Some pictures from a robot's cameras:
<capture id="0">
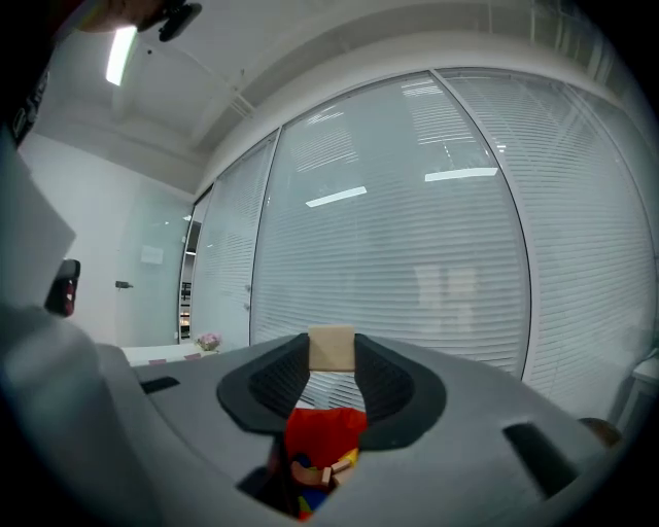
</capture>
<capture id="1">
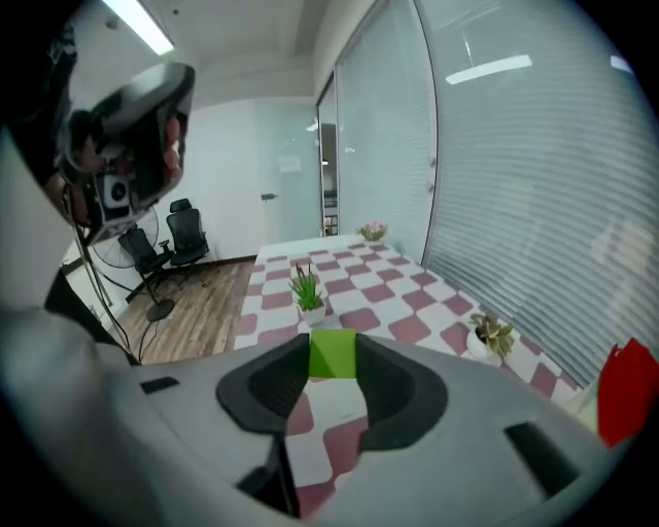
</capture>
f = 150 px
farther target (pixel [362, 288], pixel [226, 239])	Pixel [226, 239].
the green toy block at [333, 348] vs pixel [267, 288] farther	Pixel [267, 288].
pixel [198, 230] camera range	201.0 centimetres.
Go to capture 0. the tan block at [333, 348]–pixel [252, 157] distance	154.8 centimetres.
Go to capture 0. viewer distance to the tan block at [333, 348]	9.9 centimetres.
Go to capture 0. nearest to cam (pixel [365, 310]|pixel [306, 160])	Pixel [365, 310].
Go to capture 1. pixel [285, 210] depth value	227.7 centimetres.
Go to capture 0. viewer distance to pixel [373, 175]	54.0 centimetres.
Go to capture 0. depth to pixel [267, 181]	88.2 centimetres.
